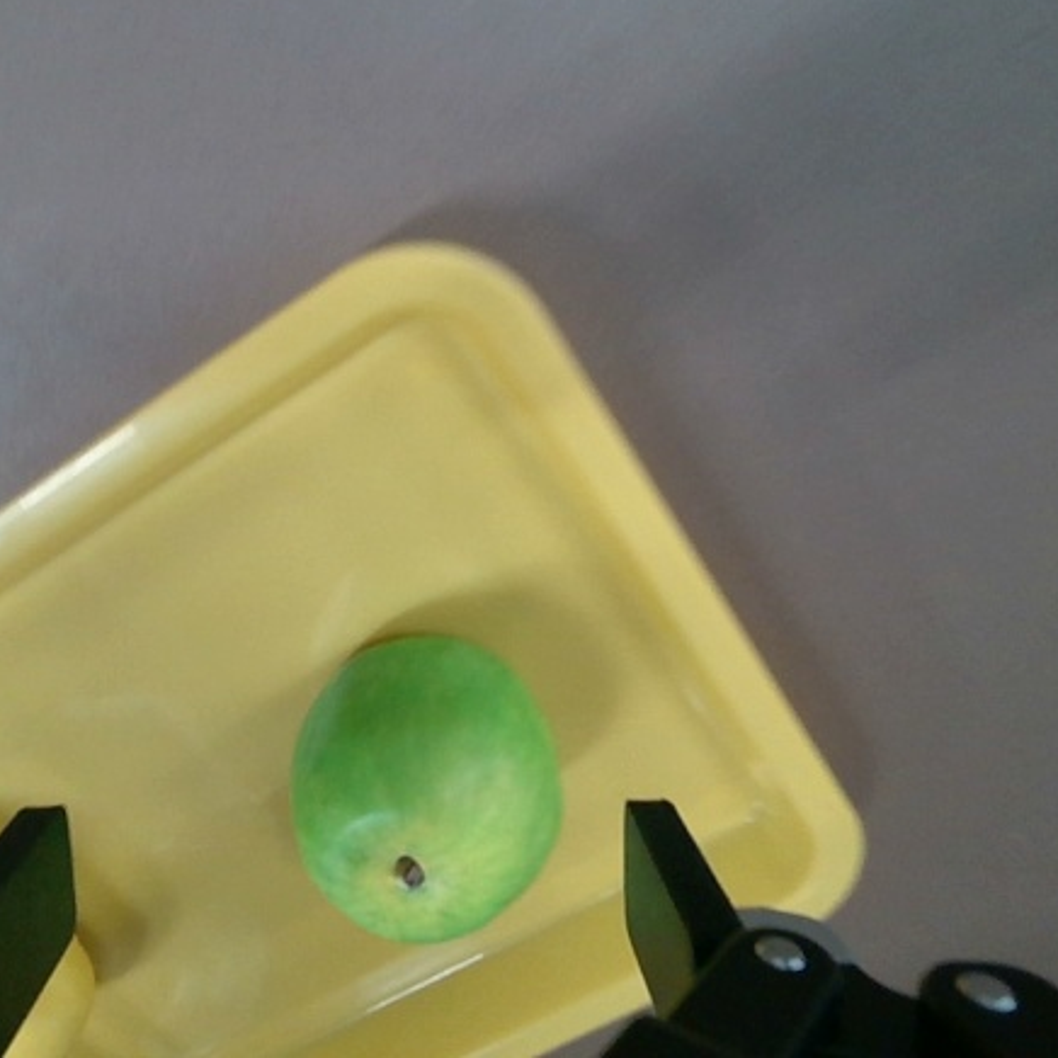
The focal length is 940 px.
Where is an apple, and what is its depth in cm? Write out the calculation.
Pixel: (430, 787)
Endpoints: (428, 636), (428, 942)
Size in the image = 942 - 636 = 306 px
True size: about 8.6 cm
Distance = focal length * true size / size in the image = 940 * 8.6 / 306 = 26.4 cm
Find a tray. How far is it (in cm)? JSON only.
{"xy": [479, 353], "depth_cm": 25.3}
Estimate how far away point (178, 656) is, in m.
0.303
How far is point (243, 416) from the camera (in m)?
0.255
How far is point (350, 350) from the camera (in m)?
0.253
